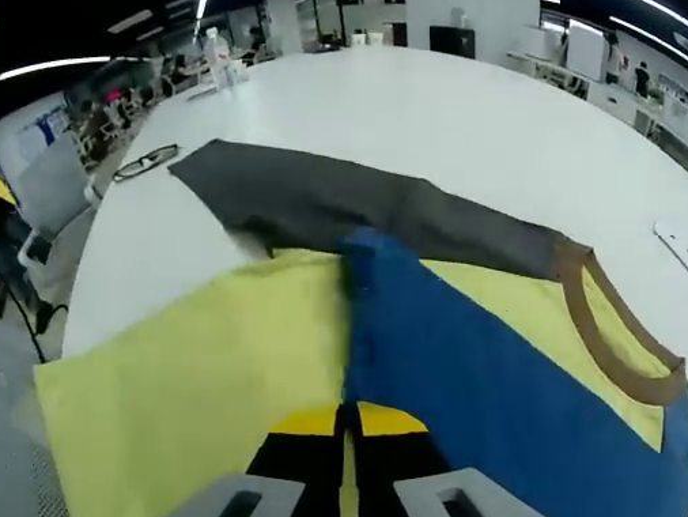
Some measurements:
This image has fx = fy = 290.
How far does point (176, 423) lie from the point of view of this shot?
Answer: 11.4cm
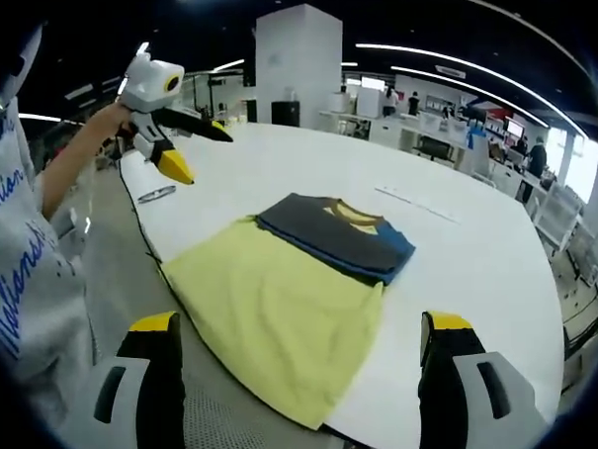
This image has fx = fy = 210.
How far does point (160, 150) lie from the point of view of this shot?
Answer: 17.8cm
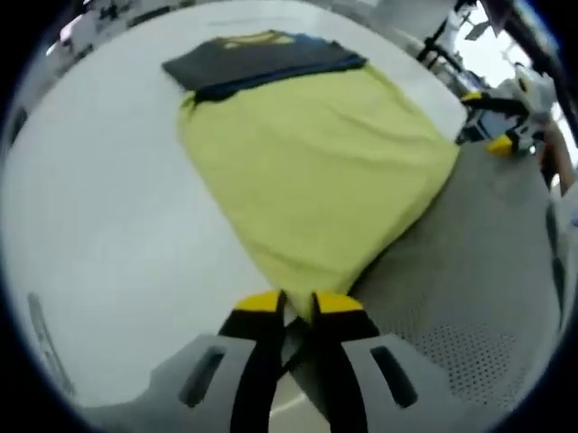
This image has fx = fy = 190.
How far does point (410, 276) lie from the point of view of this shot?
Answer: 14.9cm
